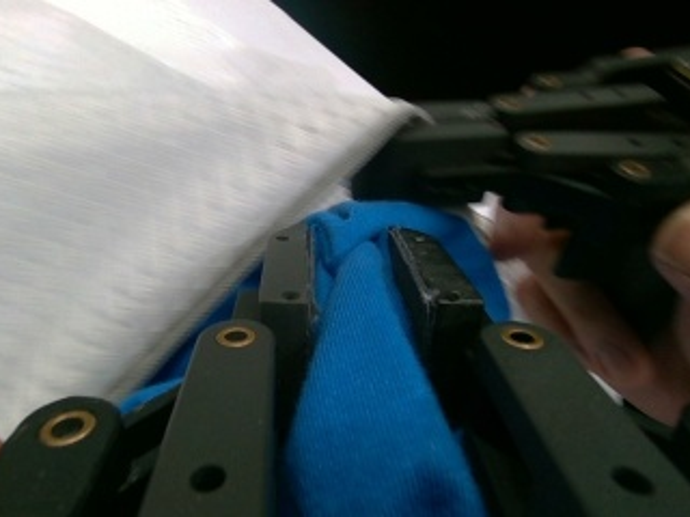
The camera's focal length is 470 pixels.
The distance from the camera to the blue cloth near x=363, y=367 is 77 mm.
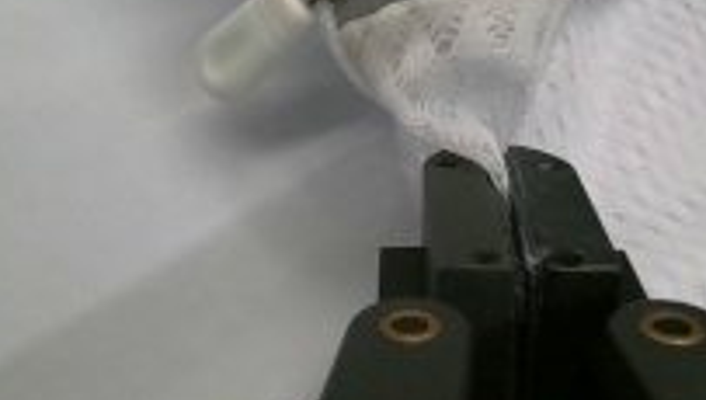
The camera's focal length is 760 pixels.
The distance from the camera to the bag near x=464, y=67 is 124 mm.
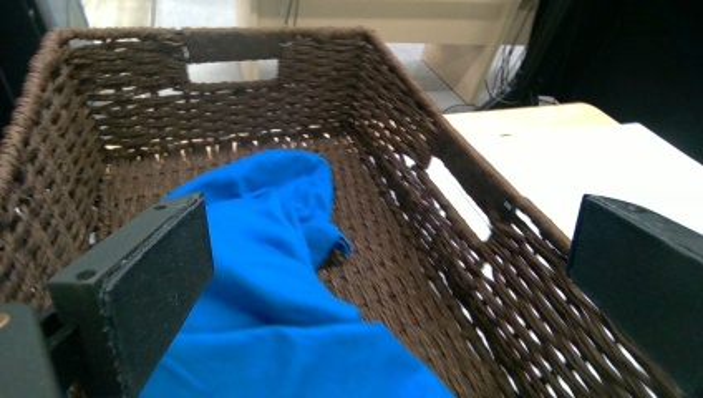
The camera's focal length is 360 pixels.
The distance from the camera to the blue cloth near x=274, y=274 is 225 mm.
